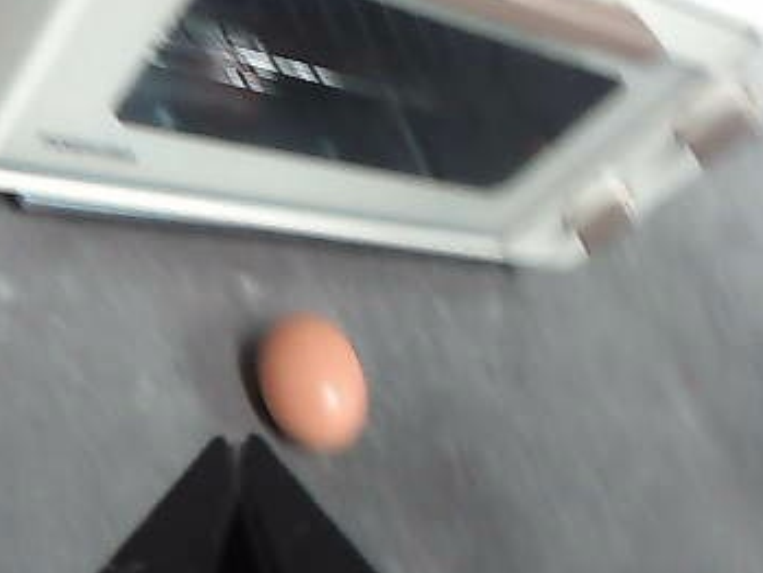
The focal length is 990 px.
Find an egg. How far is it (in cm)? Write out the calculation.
Location: (311, 383)
Edge pixels: (280, 320), (344, 447)
Size in pixels = √((344 - 280)² + (447 - 320)²) = 142 px
Physical size ≈ 6.0 cm
Distance = focal length · physical size / size in pixels = 990 · 6.0 / 142 = 41.8 cm
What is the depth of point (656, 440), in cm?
57.1
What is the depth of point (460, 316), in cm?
54.4
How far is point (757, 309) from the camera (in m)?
0.750
